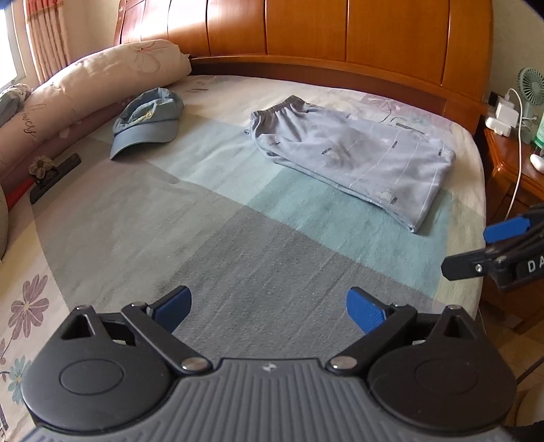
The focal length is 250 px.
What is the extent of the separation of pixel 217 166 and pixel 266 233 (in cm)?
15.7

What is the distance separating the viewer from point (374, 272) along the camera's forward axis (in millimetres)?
232

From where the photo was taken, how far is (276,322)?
0.20 meters

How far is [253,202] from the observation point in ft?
1.02

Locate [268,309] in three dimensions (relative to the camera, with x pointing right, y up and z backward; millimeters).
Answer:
(-1, -69, -214)

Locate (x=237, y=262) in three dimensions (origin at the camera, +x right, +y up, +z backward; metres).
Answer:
(-0.032, -0.033, -0.252)

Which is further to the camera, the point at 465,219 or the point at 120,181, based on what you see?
the point at 120,181

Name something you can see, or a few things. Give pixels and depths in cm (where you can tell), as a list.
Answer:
- cap (150, 122): 45.0 cm
- nightstand (510, 160)
- headboard (340, 34): 49.4 cm
- bed (238, 238): 27.4 cm

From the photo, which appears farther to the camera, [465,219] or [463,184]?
[463,184]

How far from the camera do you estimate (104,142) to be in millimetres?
499

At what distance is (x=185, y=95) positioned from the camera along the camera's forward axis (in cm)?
63.8

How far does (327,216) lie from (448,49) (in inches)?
20.39

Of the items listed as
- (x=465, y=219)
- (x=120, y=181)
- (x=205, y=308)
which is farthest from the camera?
(x=120, y=181)

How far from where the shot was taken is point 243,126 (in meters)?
0.46

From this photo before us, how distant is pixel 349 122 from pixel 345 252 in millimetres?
274

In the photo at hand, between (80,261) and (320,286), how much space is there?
30.2 cm

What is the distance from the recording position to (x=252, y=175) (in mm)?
349

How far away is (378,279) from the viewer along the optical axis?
0.23 meters
